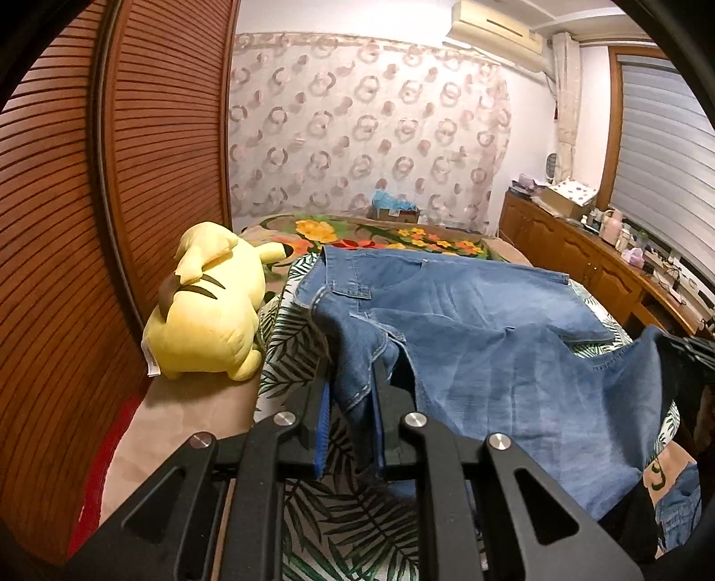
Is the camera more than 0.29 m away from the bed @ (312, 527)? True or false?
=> False
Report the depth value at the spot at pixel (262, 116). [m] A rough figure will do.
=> Roughly 1.57 m
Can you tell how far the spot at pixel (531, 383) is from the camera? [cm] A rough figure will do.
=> Roughly 22 cm
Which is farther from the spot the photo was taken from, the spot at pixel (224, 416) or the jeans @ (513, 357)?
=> The spot at pixel (224, 416)
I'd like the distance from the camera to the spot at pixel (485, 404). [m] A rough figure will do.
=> Roughly 0.20 m
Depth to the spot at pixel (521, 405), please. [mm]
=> Roughly 201 mm
